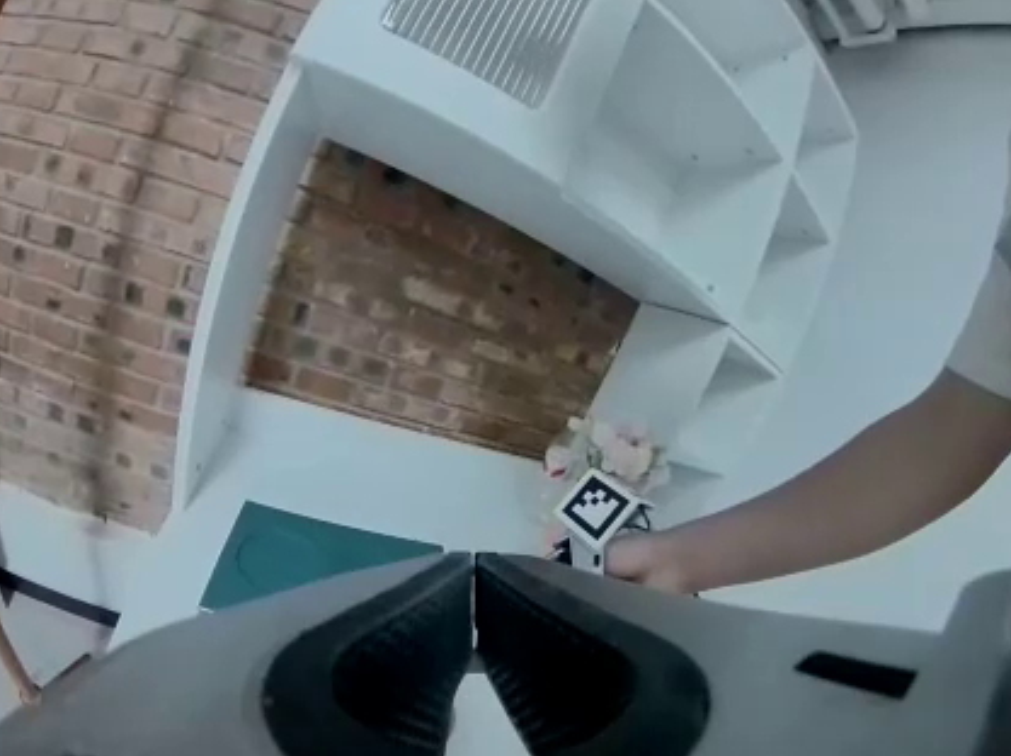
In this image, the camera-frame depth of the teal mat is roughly 31.6 cm.
